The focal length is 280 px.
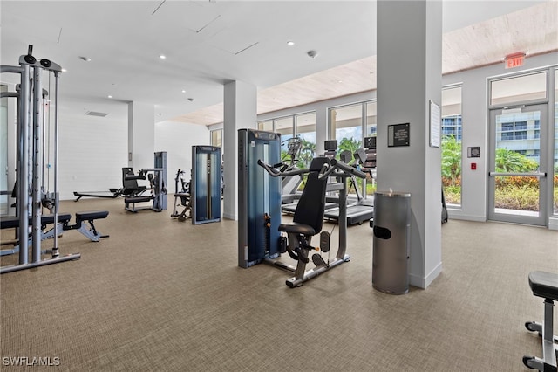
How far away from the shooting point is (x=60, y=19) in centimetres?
405

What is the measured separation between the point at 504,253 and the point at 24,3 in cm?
717

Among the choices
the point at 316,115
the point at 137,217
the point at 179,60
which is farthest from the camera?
the point at 316,115

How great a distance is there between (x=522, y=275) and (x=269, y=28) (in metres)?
4.55

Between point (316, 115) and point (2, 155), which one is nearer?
point (2, 155)

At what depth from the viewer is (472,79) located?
244 inches

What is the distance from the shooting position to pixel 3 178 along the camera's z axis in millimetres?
5875

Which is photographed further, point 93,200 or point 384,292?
point 93,200

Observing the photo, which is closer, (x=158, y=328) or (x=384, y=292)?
(x=158, y=328)

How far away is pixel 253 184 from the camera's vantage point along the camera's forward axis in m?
3.39

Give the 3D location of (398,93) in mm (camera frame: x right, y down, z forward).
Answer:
(1212, -945, 2857)

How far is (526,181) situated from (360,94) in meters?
4.44

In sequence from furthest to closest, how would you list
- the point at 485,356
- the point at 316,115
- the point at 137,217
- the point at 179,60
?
1. the point at 316,115
2. the point at 137,217
3. the point at 179,60
4. the point at 485,356

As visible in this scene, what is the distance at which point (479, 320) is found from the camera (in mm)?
2145

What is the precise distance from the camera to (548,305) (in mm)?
1664

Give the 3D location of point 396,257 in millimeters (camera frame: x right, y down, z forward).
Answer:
(1084, 657, 2594)

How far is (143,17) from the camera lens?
3.98 meters

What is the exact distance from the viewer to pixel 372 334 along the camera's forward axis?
77.3 inches

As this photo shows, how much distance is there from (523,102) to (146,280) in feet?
24.2

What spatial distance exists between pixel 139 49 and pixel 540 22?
6577mm

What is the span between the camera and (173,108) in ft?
32.4

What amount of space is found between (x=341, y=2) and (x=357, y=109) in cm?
517

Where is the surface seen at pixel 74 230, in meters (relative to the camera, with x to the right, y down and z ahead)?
(-3.90, 0.86, 5.36)
